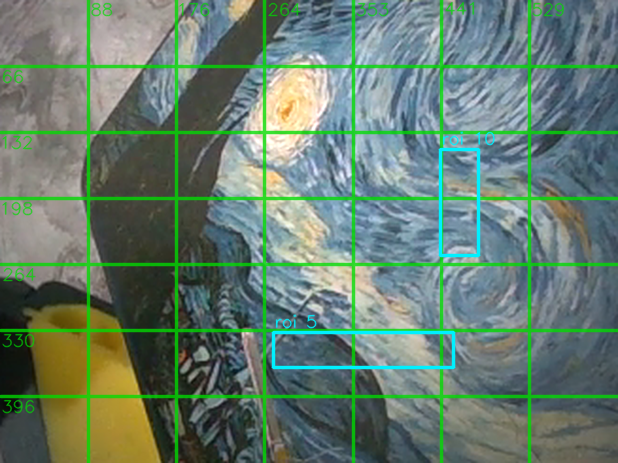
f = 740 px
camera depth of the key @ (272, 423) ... 11.5 centimetres.
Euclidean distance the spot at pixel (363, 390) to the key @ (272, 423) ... 1.7 centimetres.
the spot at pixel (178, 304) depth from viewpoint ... 14.8 centimetres.
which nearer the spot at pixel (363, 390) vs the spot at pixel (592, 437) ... The spot at pixel (592, 437).
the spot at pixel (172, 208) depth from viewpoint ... 16.1 centimetres.
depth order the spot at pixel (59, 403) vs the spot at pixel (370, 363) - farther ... The spot at pixel (59, 403).
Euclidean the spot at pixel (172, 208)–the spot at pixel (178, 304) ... 2.4 centimetres.
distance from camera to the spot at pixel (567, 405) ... 8.7 centimetres.
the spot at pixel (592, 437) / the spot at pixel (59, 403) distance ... 15.8 centimetres.
